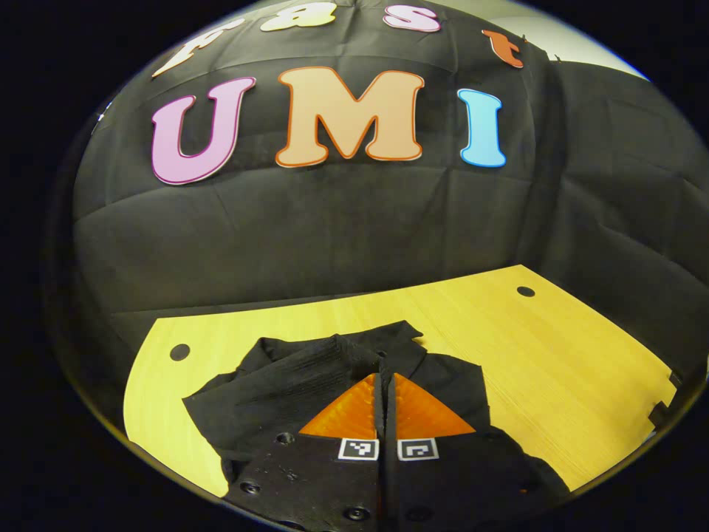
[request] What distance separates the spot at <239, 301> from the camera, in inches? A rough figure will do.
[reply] 22 inches
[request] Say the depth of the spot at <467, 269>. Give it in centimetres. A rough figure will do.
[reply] 60 centimetres
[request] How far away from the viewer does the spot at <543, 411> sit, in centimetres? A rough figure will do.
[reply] 19 centimetres
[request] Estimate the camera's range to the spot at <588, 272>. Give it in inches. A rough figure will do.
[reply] 18 inches
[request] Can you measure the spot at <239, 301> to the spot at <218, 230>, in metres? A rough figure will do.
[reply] 0.22 metres
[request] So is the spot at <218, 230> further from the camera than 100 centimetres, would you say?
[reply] no
